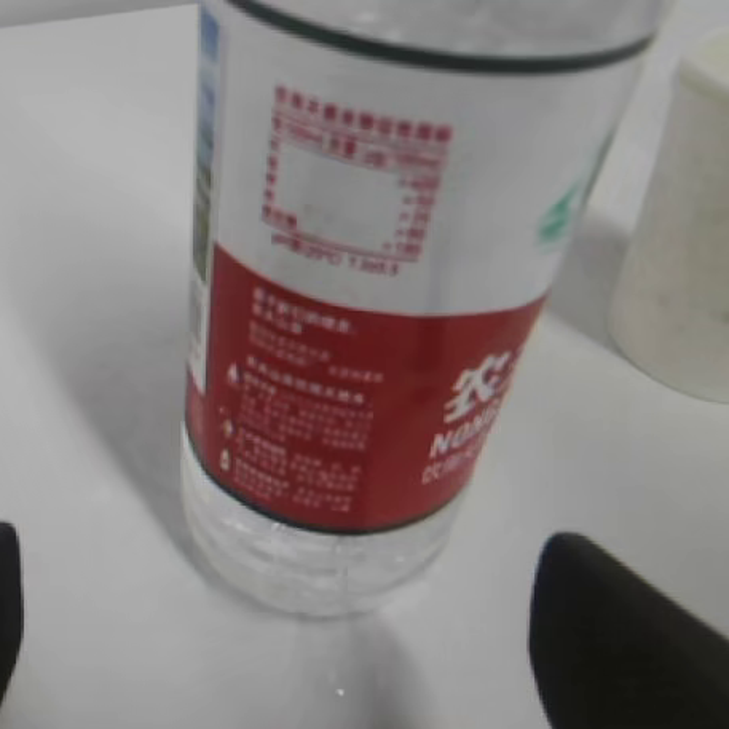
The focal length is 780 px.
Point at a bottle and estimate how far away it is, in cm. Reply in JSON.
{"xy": [401, 152], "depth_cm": 9.2}
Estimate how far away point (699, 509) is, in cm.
19.4
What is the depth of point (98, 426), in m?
0.188
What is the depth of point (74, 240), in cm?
24.2
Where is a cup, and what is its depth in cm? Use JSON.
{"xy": [697, 294], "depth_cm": 20.0}
